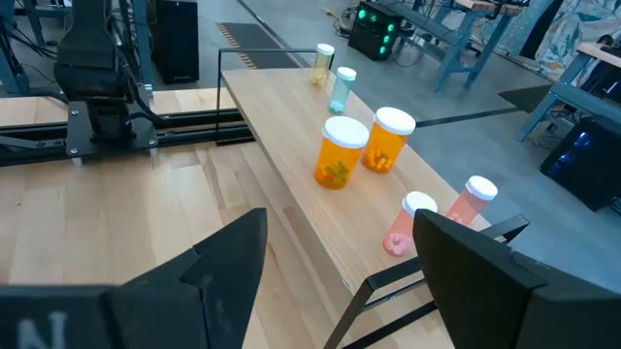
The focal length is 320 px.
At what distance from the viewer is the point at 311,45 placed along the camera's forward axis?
344.9cm

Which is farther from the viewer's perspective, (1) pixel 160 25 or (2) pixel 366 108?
(1) pixel 160 25

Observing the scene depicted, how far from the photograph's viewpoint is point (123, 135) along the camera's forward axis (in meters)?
0.507

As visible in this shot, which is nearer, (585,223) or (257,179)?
(257,179)

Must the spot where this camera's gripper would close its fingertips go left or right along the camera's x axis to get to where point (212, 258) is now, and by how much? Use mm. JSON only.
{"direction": "left", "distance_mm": 32}

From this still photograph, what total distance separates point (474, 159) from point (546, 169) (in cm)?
66.2

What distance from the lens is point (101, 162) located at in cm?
49.0

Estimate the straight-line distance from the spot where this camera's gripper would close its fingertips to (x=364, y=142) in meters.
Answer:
0.214

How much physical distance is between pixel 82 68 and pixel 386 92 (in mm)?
2810

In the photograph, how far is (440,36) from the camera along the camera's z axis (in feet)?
10.469

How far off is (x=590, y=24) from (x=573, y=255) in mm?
3310

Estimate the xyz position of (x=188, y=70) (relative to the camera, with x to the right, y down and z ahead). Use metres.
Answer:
(-0.876, -0.742, 2.279)

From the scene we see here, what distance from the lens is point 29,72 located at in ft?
6.022

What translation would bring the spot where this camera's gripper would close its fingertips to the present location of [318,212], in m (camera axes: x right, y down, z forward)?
(0.000, 0.022, 0.198)

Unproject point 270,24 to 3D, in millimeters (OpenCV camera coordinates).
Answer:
(-443, -1710, 3623)

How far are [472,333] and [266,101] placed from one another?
0.410m

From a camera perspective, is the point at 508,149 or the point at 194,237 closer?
the point at 194,237

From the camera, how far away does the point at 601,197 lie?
2.098 m

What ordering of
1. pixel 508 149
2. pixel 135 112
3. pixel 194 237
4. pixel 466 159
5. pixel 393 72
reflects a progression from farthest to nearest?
pixel 393 72 > pixel 508 149 > pixel 466 159 > pixel 135 112 > pixel 194 237

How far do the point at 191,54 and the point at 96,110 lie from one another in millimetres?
1976

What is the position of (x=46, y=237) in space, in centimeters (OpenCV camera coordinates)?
(-32.5, 8.1, 38.2)

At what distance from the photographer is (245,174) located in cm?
53.4

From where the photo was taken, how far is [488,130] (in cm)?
276.4

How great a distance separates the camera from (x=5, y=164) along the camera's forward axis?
0.443 m

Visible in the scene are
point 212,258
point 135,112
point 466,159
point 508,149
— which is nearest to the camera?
point 212,258

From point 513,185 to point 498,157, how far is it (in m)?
0.335

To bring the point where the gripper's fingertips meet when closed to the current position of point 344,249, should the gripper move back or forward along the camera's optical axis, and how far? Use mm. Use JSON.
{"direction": "forward", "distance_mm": 172}
